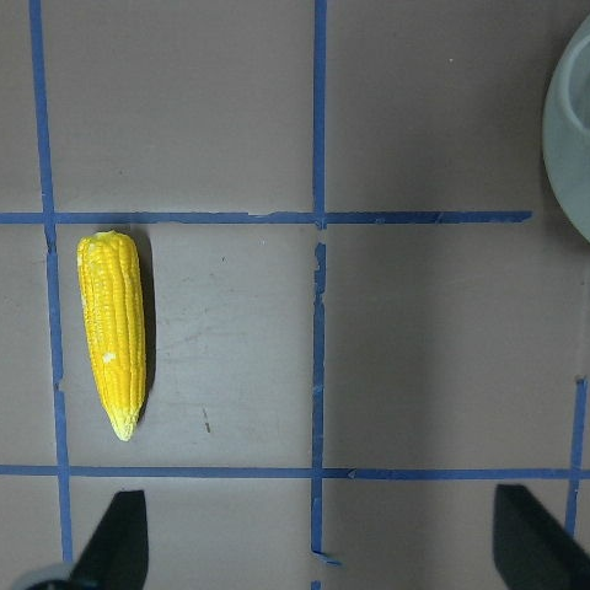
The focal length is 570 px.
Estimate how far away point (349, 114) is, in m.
0.48
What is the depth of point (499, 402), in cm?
51.8
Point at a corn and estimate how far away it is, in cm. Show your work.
Position in the image: (108, 267)
Edge pixels: (104, 233), (128, 439)
Apparent size = √((128 - 104)² + (439 - 233)²) = 207 px
Actual size ≈ 18.6 cm
Depth = focal length × actual size / apparent size = 570 × 18.6 / 207 = 51.2 cm
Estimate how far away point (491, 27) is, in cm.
46.6
